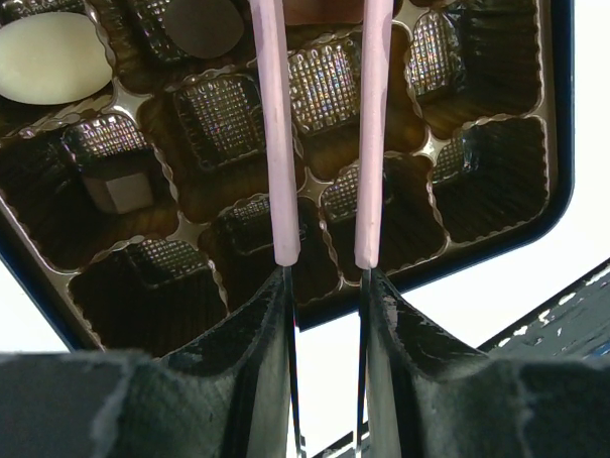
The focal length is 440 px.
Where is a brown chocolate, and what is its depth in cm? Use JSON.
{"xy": [204, 26], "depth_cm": 14.4}
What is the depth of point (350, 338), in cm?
23.9
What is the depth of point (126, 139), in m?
0.168
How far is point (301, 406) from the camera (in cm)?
25.1
